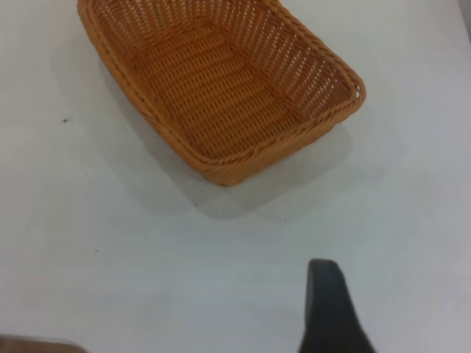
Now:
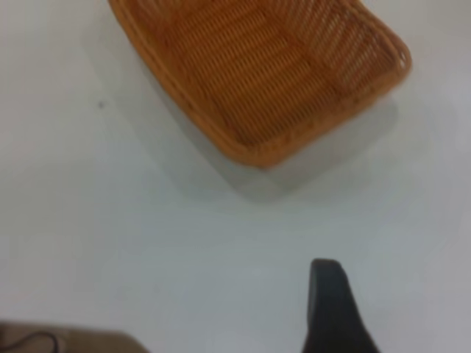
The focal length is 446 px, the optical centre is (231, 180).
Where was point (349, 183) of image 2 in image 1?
[307, 205]
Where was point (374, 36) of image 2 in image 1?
[333, 70]
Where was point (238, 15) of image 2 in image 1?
[207, 47]
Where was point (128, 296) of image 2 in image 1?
[81, 310]
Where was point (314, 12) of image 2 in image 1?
[278, 47]
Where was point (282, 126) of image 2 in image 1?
[245, 149]
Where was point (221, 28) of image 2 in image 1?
[190, 57]
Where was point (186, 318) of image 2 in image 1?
[141, 333]
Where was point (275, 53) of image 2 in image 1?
[240, 83]
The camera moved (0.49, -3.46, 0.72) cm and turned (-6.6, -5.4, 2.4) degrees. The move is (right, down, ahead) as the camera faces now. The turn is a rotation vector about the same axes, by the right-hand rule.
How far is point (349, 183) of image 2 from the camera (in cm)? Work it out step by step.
Same point in image 1: (307, 205)
Lens distortion: small
With the camera's turn undone = (307, 205) rotated by (6.6, 5.4, -2.4) degrees = (351, 149)
Disparity in y = 149 - 183 = -34 px
Pixels from centre = 149 - 180 = -31 px
Depth = (focal length * move down - pixels from centre * move ahead) / disparity = (446 * (-3.46) - (-31) * 0.72) / (-34) = (-1543.16 - (-22.32)) / (-34) = -1520.84 / (-34) = 44.7 cm
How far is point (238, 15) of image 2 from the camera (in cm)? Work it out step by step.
Same point in image 1: (207, 47)
Lens distortion: small
With the camera's turn undone = (207, 47) rotated by (6.6, 5.4, -2.4) degrees = (242, -11)
Disparity in y = -11 - 15 = -26 px
Pixels from centre = -11 - 180 = -191 px
Depth = (focal length * move down - pixels from centre * move ahead) / disparity = (446 * (-3.46) - (-191) * 0.72) / (-26) = (-1543.16 - (-137.52)) / (-26) = -1405.64 / (-26) = 54.1 cm
